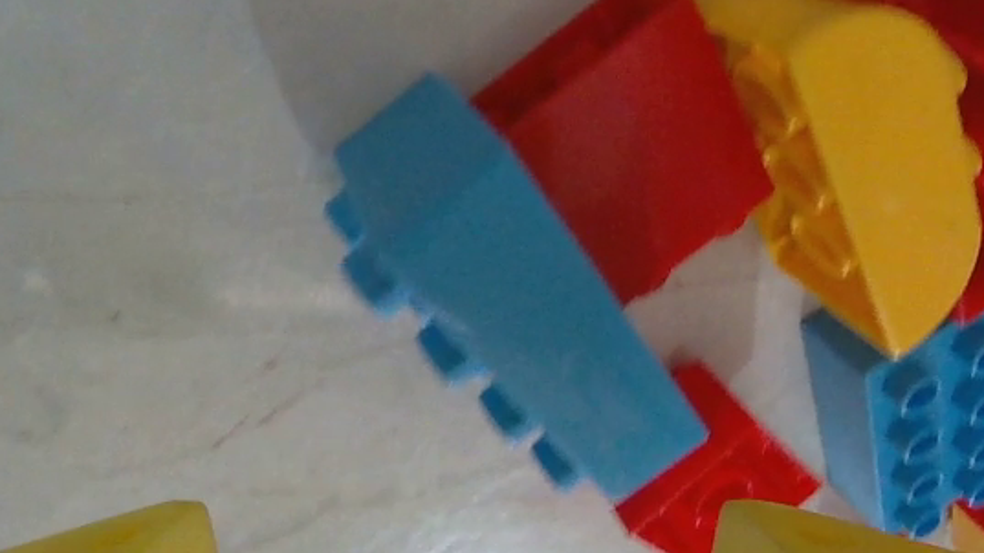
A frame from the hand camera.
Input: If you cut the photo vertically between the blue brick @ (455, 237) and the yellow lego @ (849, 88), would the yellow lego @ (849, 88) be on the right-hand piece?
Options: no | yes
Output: yes
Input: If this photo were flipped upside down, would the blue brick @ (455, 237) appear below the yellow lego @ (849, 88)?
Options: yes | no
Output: no
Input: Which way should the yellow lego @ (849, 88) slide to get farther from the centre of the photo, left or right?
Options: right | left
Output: right
